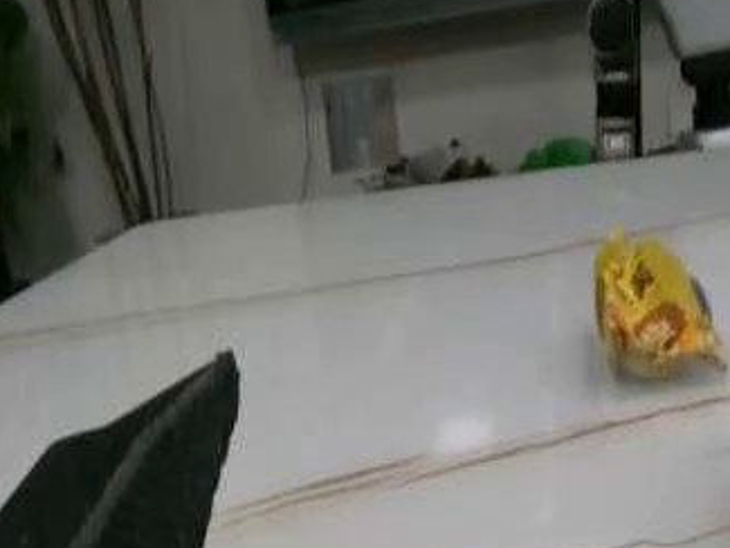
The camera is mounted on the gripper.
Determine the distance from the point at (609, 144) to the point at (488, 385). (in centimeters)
67.7 cm.
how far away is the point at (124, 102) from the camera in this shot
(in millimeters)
2690 mm.
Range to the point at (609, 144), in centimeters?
104.2 cm.
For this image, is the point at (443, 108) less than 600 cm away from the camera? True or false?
True.
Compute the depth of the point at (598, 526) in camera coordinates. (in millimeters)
315 mm.
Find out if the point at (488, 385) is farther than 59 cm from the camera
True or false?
False.
